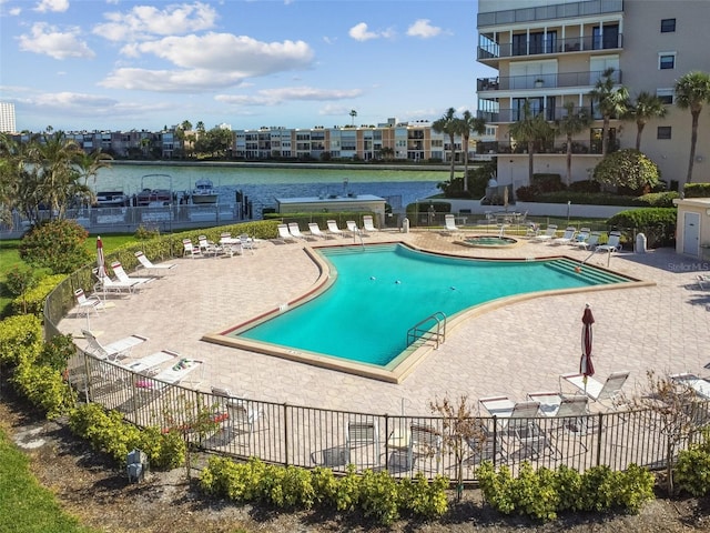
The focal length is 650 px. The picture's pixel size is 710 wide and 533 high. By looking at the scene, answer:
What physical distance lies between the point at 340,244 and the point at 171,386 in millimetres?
18519

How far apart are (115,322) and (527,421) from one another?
37.8ft

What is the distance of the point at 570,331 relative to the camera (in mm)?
15969

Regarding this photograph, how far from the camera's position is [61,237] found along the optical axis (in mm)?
22078

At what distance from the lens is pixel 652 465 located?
930cm

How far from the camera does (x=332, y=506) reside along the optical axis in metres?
8.57

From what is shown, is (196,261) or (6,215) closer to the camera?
(196,261)

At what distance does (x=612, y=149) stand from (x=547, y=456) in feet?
119

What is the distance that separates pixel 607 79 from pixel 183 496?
39542 millimetres

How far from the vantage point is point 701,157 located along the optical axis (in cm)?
3947

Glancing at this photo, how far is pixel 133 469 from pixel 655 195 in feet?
114

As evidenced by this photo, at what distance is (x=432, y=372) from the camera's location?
13.1 metres

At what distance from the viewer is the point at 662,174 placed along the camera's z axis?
4081 cm

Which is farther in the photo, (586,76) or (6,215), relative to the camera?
(586,76)

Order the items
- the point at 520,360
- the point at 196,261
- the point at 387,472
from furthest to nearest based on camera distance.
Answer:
the point at 196,261
the point at 520,360
the point at 387,472

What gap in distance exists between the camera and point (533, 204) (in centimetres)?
4047

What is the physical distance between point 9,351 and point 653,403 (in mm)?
12508

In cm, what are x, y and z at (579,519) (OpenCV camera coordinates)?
(286, 321, 829)

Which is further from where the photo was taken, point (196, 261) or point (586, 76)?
point (586, 76)

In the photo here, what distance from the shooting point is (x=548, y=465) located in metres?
9.38

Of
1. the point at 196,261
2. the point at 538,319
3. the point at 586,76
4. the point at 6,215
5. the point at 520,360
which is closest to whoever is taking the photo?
the point at 520,360

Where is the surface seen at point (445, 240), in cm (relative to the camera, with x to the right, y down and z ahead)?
(418, -120, 3008)

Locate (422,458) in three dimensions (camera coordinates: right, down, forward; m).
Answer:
(0.98, 2.79, 9.50)
